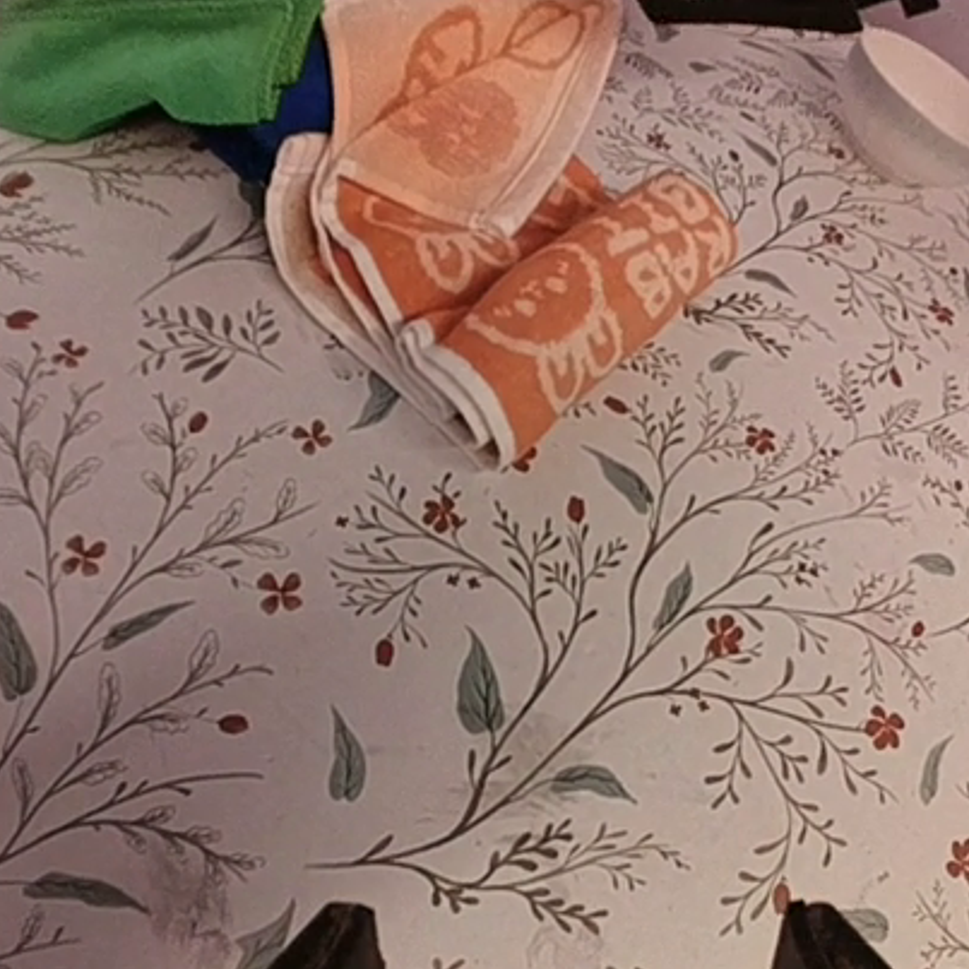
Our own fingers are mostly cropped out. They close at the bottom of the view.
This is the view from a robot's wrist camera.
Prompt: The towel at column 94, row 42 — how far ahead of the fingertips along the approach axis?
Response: Looks like 0.223 m.

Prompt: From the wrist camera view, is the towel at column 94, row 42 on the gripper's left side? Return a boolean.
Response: True

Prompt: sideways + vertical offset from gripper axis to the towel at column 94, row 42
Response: It's 0.180 m to the left and 0.151 m up in the gripper's frame.

